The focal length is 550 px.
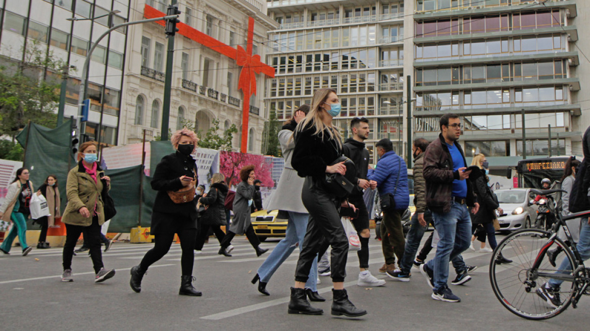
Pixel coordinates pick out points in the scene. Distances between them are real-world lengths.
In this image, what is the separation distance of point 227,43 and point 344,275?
43.6 metres

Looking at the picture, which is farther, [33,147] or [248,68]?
[248,68]

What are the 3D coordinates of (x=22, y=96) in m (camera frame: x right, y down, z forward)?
(-11.46, -2.92, 23.14)

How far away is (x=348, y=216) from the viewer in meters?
5.92

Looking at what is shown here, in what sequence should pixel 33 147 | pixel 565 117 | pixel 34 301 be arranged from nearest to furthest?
1. pixel 34 301
2. pixel 33 147
3. pixel 565 117

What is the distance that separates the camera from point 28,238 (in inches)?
506

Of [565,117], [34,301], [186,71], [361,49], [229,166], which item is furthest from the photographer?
[361,49]

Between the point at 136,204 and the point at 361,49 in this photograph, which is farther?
the point at 361,49

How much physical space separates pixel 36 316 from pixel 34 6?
32.3 m

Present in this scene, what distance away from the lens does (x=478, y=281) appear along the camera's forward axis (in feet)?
22.2

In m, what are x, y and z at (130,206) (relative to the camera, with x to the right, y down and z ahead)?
(-4.52, 1.13, 15.12)

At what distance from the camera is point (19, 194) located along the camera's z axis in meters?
10.9

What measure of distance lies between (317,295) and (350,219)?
1.28 metres

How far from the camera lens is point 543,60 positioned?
57375mm

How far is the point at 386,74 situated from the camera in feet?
240

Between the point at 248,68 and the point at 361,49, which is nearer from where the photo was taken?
the point at 248,68

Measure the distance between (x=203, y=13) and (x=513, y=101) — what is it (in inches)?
1340

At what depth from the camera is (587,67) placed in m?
57.9

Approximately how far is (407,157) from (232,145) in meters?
18.1

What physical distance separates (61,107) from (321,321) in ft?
54.5

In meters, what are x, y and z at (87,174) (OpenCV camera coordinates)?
(-2.58, 0.12, 6.85)

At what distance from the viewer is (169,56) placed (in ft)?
57.0

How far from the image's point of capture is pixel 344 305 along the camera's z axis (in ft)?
14.6
